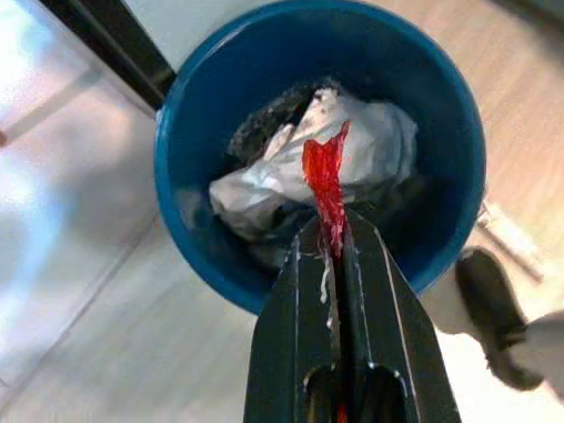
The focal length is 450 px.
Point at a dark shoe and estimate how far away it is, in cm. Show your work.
Position in the image: (484, 286)
Edges: (476, 328), (519, 311)
Span in pixels = √((519 - 476)² + (328 - 311)²) = 46 px
Physical span ≈ 6.3 cm
Depth = focal length × physical span / span in pixels = 450 × 6.3 / 46 = 61.6 cm
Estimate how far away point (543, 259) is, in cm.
64.0
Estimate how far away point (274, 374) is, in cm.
6.6
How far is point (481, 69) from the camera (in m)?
0.715
